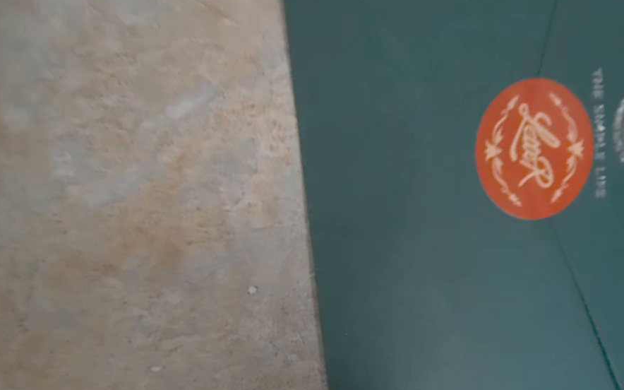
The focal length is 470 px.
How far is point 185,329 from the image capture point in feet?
0.346

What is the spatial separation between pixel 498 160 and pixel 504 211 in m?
0.012

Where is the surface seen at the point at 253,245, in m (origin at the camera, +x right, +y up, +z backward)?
(-0.013, -0.012, -0.108)

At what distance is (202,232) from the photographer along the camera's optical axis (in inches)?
4.21

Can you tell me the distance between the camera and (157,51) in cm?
10.8

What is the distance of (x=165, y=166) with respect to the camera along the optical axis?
4.20 inches

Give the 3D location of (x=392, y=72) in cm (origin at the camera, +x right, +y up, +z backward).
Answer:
(1.8, 2.5, -11.2)

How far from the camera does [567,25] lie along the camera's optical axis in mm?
117

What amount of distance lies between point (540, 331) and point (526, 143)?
4.3 centimetres

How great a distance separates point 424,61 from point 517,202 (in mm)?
38

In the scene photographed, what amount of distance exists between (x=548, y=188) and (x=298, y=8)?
70mm

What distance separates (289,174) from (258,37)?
0.028 meters

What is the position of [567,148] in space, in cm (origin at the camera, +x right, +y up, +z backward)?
(6.2, 1.0, -11.6)

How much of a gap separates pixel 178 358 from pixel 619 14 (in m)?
0.128

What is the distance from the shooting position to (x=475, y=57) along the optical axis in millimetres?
114

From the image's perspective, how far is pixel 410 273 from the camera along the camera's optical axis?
0.111 meters

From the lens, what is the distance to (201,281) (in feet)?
0.349

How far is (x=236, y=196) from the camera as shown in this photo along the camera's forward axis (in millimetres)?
108
